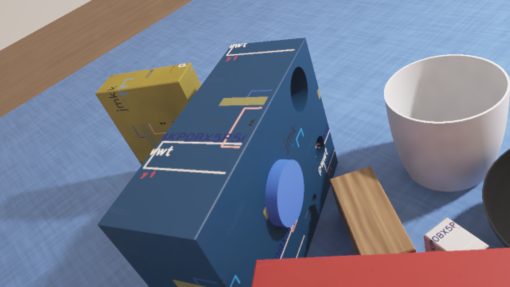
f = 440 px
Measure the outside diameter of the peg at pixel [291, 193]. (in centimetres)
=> 4.3
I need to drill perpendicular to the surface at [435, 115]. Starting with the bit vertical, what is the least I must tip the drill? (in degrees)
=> 79
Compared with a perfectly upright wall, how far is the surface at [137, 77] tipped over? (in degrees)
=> 90
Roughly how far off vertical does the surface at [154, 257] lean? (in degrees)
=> 0
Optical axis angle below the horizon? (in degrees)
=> 37
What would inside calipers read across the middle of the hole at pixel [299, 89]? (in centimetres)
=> 3.2
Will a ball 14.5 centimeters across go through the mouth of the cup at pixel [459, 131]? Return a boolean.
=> False
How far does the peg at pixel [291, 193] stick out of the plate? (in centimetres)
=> 0.8
